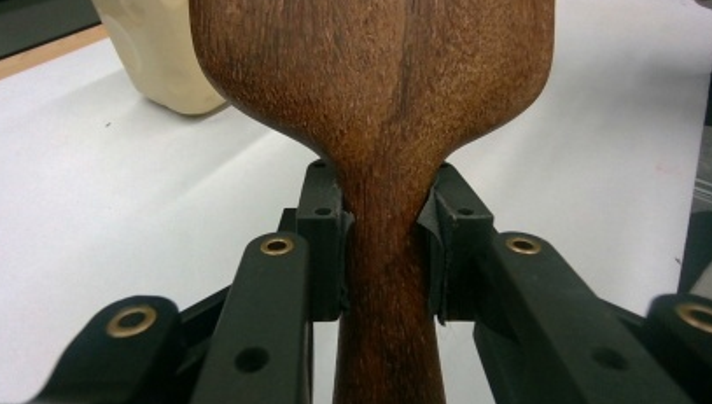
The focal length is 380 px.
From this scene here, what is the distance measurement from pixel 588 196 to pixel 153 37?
28.5 cm

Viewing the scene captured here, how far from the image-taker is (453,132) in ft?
0.31

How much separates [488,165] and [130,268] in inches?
8.59

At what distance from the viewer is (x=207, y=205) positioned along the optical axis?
0.737 ft

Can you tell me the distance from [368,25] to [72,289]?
0.630ft

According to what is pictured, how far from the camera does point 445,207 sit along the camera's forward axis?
0.08m

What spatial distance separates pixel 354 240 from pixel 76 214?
209mm

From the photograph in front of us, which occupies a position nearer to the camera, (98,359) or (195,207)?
(98,359)

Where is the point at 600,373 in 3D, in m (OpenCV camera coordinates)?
(0.031, 0.022, 0.048)

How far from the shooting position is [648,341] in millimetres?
63

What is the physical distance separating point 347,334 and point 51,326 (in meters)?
0.16

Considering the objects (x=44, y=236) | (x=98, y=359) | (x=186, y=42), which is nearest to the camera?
(x=98, y=359)

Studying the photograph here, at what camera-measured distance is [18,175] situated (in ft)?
0.80

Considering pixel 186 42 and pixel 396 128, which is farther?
pixel 186 42

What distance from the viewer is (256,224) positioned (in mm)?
214

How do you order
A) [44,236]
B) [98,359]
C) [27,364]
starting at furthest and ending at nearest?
[44,236]
[27,364]
[98,359]

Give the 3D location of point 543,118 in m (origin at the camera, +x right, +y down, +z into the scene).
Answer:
(0.140, -0.063, 0.284)

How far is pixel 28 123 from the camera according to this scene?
28.5 centimetres

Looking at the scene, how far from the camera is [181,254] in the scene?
0.20 m

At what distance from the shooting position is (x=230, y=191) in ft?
0.76

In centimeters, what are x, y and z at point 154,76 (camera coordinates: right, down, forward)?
(-13.9, -8.7, 26.0)

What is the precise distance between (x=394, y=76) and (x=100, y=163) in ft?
0.79

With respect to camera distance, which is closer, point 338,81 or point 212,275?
point 338,81
